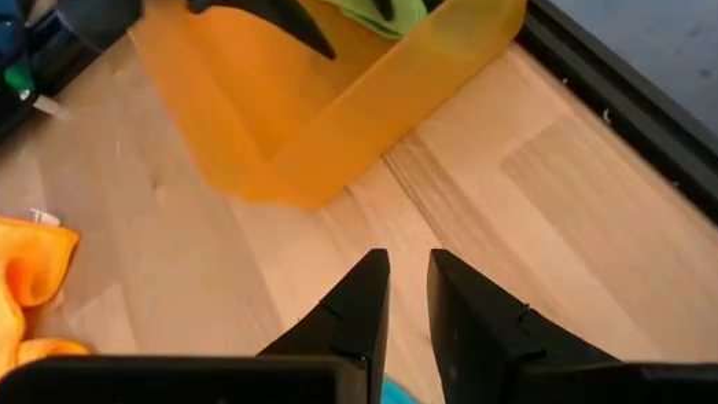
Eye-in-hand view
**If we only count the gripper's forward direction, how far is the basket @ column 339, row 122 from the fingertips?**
10.6 cm

